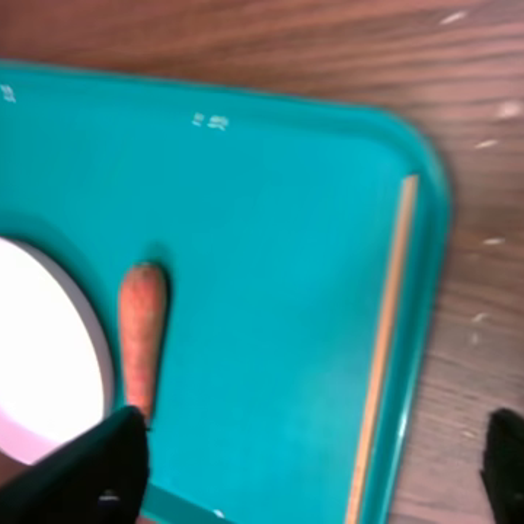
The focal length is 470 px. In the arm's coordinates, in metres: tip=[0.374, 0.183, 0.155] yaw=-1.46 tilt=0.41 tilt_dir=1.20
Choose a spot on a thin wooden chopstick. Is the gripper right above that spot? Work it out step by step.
Thin wooden chopstick: pixel (411, 182)
Going straight down, the gripper lands at: (428, 262)
Offset right in the picture ~ -0.012 m
Offset up in the picture ~ 0.038 m
Picture right, in the arm's axes = (cos(yaw), sin(yaw)) = (cos(-1.46), sin(-1.46)) = (0.111, -0.994)
Picture up, in the arm's axes = (-sin(yaw), cos(yaw)) = (0.994, 0.111)
Move = offset right * picture right + offset up * picture up = -0.012 * (0.111, -0.994) + 0.038 * (0.994, 0.111) = (0.036, 0.016) m
New position = tip + move = (0.374, 0.183) + (0.036, 0.016) = (0.410, 0.199) m
Length of the move = sqrt(0.036**2 + 0.016**2) = 0.039 m
Lined up (within 0.02 m)? 0.039 >= 0.02, so no
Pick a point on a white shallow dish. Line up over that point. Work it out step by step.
White shallow dish: pixel (13, 329)
Going straight down, the gripper lands at: (428, 262)
Offset right in the picture ~ -0.322 m
Offset up in the picture ~ -0.088 m
Picture right, in the arm's axes = (cos(yaw), sin(yaw)) = (cos(-1.46), sin(-1.46)) = (0.111, -0.994)
Picture up, in the arm's axes = (-sin(yaw), cos(yaw)) = (0.994, 0.111)
Move = offset right * picture right + offset up * picture up = -0.322 * (0.111, -0.994) + (-0.088) * (0.994, 0.111) = (-0.123, 0.310) m
New position = tip + move = (0.374, 0.183) + (-0.123, 0.310) = (0.251, 0.493) m
Length of the move = sqrt((-0.123)**2 + 0.310**2) = 0.334 m
Lined up before moving (within 0.02 m)? 0.334 >= 0.02, so no
